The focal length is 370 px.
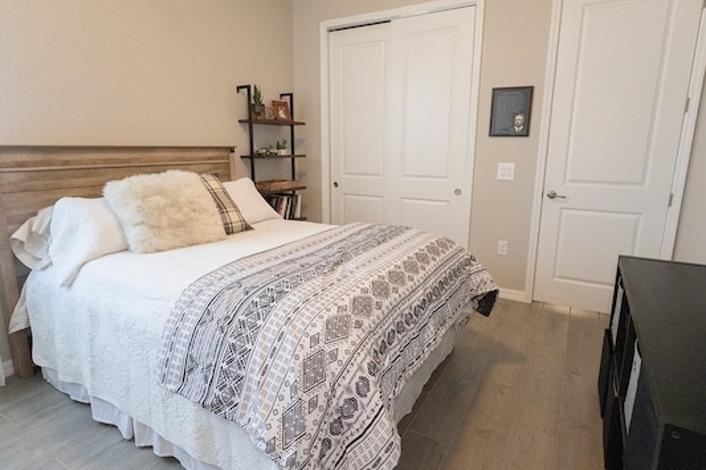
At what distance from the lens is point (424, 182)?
10.5 feet

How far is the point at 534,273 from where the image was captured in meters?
2.90

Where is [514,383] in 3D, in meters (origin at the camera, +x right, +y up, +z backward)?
(0.85, -0.78, -1.96)

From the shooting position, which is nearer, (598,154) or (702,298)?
(702,298)

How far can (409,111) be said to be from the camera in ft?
10.3

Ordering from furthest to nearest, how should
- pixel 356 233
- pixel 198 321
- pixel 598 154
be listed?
pixel 598 154, pixel 356 233, pixel 198 321

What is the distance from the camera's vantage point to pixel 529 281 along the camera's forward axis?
2.93 metres

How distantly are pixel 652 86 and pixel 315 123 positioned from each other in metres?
2.62

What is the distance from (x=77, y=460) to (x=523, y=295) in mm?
2877

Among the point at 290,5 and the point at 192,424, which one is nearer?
the point at 192,424

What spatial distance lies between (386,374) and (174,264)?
103 cm

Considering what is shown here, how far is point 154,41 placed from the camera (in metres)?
2.44

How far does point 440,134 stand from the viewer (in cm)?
305

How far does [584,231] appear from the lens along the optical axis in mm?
2668

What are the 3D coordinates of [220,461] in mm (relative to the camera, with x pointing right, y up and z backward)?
(-437, -747, -1266)

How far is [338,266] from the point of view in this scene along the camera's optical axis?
154 centimetres

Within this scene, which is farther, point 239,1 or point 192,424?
point 239,1

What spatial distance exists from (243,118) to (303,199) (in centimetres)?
103

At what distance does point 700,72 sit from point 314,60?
2866 millimetres

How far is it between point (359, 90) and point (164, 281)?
2.52 metres

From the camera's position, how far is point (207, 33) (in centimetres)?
276

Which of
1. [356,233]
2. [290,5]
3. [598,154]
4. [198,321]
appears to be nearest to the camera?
[198,321]

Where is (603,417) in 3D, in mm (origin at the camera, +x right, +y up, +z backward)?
(1108, -806, -1646)
